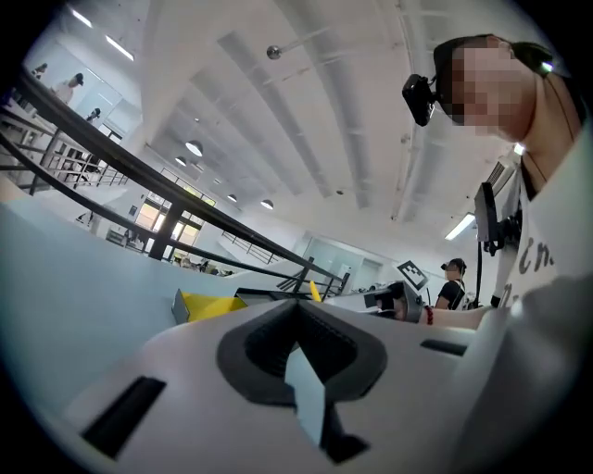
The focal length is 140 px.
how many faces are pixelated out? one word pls One
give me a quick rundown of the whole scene Fisheye view from the gripper in a big, bright indoor space with a high white ceiling and dark railings on the left. Someone wearing head-mounted gear leans in at the upper right, and a person in a dark cap is further back. A yellow object sits just beyond the gripper, left of center.
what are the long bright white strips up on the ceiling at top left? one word Lights
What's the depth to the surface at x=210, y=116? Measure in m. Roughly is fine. 3.0
